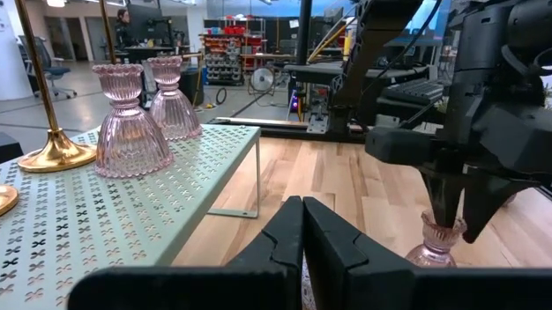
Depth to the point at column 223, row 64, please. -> About 385.7 centimeters from the camera.
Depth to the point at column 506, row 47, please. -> About 21.1 centimeters from the camera.
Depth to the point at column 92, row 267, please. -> About 15.7 centimeters from the camera.
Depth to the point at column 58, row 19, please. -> About 407.0 centimeters from the camera.
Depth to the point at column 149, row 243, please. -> About 17.5 centimeters from the camera.
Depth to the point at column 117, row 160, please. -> About 25.8 centimeters from the camera.
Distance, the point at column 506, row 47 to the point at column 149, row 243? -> Just about 28.6 centimeters.
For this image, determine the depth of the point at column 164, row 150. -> It's roughly 28.7 centimeters from the lens.
